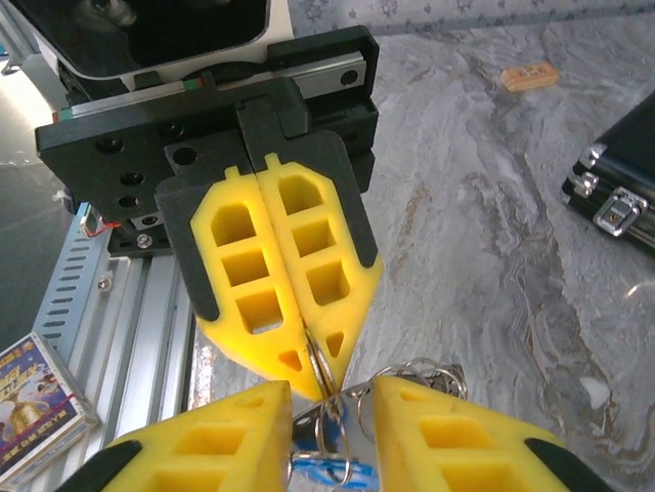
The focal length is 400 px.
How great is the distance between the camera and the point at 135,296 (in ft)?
1.124

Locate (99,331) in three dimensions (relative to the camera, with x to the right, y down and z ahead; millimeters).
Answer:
(-187, 69, 323)

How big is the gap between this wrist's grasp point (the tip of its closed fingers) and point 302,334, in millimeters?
18

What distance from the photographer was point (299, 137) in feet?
0.365

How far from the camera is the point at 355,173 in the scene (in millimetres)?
161

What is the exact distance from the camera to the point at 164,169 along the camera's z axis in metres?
0.121

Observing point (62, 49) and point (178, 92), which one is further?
point (178, 92)

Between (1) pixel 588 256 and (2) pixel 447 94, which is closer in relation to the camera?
(1) pixel 588 256

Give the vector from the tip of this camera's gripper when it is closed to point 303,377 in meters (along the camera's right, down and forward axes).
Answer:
(-0.008, -0.002, 0.009)

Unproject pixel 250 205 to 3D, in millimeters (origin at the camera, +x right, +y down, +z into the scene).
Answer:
(-21, -11, 105)

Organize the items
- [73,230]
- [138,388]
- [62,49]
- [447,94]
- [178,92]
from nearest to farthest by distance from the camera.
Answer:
1. [62,49]
2. [178,92]
3. [138,388]
4. [73,230]
5. [447,94]

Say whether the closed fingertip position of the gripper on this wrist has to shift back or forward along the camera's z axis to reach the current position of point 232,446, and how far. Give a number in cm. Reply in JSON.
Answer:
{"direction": "back", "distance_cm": 2.1}

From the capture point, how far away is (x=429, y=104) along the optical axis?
1.593 feet

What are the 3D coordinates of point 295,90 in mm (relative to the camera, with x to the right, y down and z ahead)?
(-10, -45, 116)

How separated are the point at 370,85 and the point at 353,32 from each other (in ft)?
0.061

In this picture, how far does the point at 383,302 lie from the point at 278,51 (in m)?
0.241

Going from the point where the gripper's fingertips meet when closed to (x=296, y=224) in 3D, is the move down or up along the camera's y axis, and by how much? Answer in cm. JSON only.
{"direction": "up", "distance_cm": 4.1}

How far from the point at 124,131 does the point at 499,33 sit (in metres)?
0.631

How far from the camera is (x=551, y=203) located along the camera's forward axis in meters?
0.385

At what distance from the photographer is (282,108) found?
0.371 ft

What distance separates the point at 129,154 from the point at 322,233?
59mm

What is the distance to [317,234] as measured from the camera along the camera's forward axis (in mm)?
110

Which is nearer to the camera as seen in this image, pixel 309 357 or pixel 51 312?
pixel 309 357

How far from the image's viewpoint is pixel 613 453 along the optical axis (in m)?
0.258

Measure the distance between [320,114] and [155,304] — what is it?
0.262m

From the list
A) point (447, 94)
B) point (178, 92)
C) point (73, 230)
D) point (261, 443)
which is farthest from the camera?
point (447, 94)

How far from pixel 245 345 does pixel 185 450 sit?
1.36 inches
